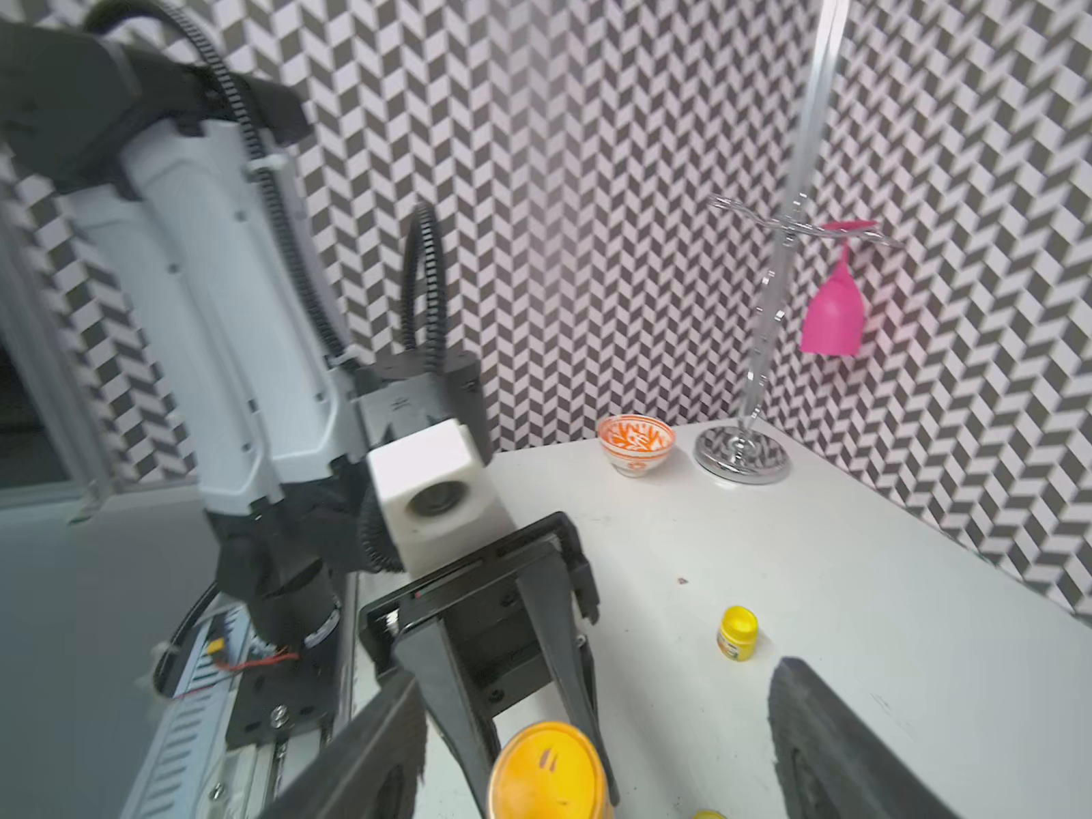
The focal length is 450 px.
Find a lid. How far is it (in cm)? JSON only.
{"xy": [547, 770], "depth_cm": 12.9}
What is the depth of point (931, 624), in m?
0.488
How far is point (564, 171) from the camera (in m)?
0.637
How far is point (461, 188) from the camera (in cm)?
59.7
